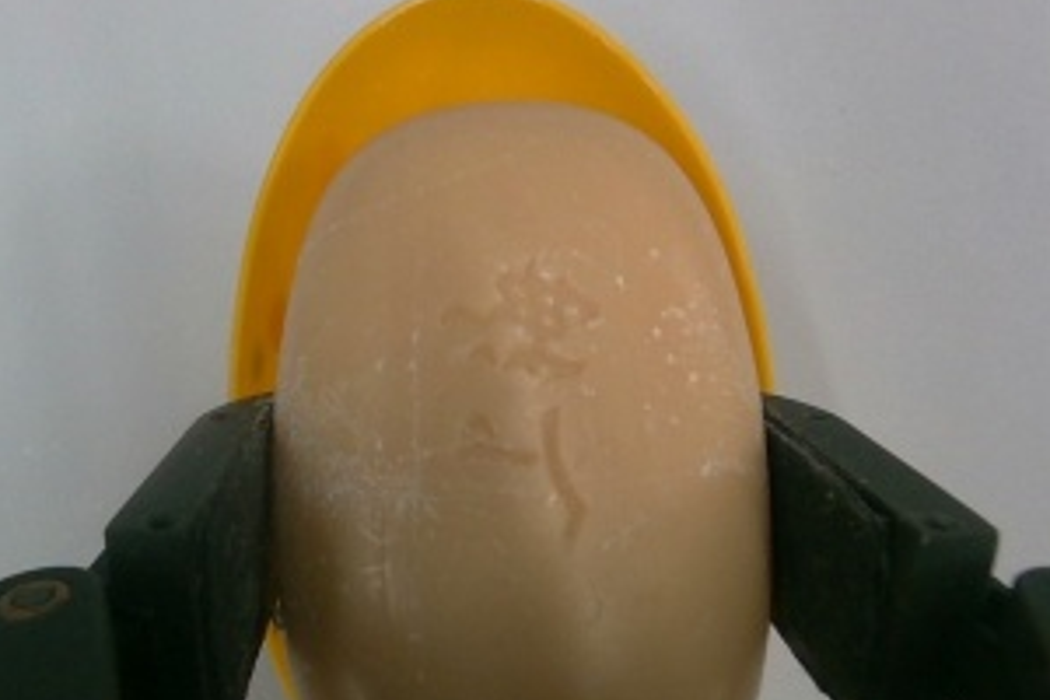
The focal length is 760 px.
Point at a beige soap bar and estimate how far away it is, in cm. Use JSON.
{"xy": [519, 446], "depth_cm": 7.1}
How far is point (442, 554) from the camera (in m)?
0.072
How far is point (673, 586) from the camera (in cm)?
7.4
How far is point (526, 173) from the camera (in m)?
0.080
